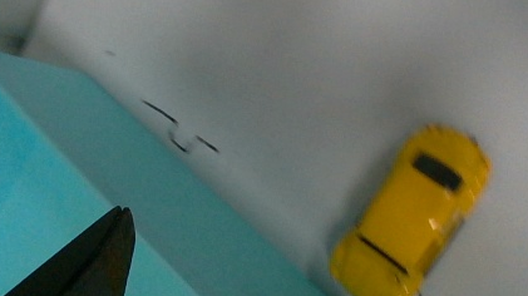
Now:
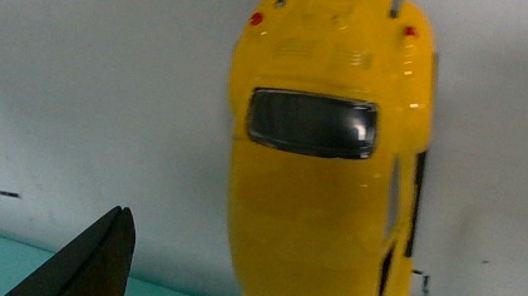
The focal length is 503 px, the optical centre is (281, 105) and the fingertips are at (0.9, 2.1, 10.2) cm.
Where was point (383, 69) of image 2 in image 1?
[468, 172]
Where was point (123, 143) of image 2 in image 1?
[308, 154]
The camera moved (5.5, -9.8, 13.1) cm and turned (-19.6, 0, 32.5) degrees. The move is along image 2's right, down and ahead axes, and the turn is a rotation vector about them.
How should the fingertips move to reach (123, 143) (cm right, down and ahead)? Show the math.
In image 1: (308, 154)
Lens distortion: small
Corrected for the turn = (308, 154) rotated by (19.6, 0, -32.5) degrees = (283, -35)
Disparity in y = -35 − 143 = -178 px
Pixels from centre = -35 − 105 = -140 px
Depth = (focal length × move down − pixels from centre × move ahead) / disparity = (503 × (-9.8) − (-140) × 13.1) / (-178) = (-4929.4 − (-1834)) / (-178) = -3095.4 / (-178) = 17.4 cm
Right of the camera = (x − centre x) × depth / focal length = (123 − 281) × 17.4 / 503 = -5.5 cm
Down from the camera = (y − centre y) × depth / focal length = (143 − 105) × 17.4 / 503 = 1.3 cm
From the fingertips = (right, down, depth) − fingertips = (-5.5, 1.3, 17.4) − (0.9, 2.1, 10.2) = (-6.4, -0.8, 7.2) cm
Between the fingers? no
